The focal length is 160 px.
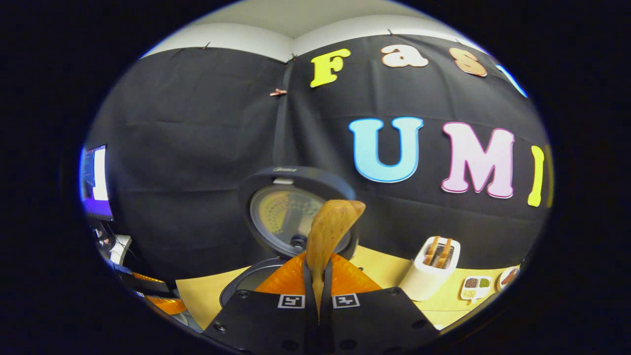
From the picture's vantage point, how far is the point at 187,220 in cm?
68.8

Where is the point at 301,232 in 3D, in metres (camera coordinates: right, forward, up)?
(-0.031, 0.307, -0.118)

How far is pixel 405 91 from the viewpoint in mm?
504

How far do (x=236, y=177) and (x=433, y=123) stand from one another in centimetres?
107.3

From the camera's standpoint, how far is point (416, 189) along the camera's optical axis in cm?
54.7

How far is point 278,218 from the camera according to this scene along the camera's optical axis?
1.013 feet

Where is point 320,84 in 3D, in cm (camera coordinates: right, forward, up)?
(2.1, 73.9, 62.5)

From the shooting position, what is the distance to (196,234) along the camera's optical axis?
72.7cm

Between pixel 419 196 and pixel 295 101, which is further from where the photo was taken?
pixel 295 101

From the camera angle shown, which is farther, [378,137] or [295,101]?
[295,101]

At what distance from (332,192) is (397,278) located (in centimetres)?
52.0

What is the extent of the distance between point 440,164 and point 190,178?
121.7cm

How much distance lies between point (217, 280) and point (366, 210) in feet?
2.240

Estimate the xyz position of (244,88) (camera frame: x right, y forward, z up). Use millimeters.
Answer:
(-482, 804, 701)

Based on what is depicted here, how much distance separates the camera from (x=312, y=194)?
0.738 feet

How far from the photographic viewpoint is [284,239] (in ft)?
1.099

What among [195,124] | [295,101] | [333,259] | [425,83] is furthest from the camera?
[295,101]

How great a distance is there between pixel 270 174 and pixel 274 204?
0.084 m

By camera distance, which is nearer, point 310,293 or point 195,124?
point 310,293

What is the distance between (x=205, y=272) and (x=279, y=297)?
1208 millimetres

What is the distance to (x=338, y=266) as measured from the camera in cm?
10.2

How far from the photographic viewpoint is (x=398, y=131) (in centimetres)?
56.6

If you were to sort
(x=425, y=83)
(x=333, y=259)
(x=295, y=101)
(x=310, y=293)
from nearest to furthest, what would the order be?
(x=310, y=293)
(x=333, y=259)
(x=425, y=83)
(x=295, y=101)
